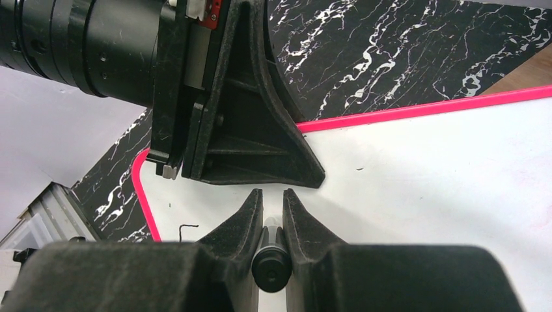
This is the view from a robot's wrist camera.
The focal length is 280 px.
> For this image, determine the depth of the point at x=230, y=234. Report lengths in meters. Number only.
0.085
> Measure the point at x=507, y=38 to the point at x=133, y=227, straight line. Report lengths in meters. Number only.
0.681
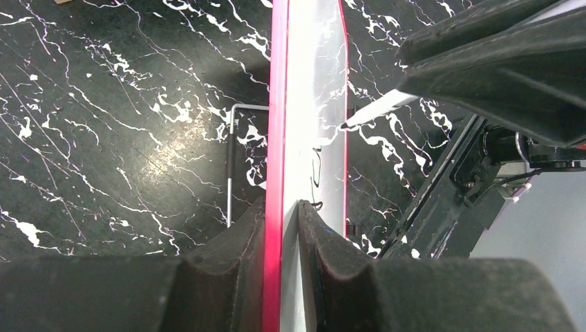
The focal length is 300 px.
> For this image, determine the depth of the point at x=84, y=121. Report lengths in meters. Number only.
0.310
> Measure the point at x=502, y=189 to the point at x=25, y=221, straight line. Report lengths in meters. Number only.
0.652
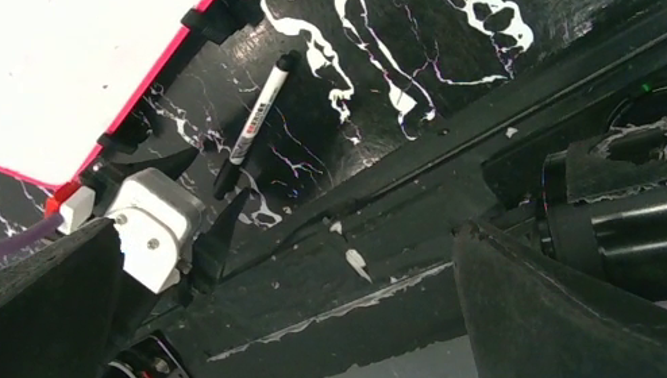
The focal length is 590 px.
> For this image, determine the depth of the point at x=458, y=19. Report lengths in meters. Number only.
0.326
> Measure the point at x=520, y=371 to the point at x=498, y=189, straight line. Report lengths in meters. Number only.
0.266
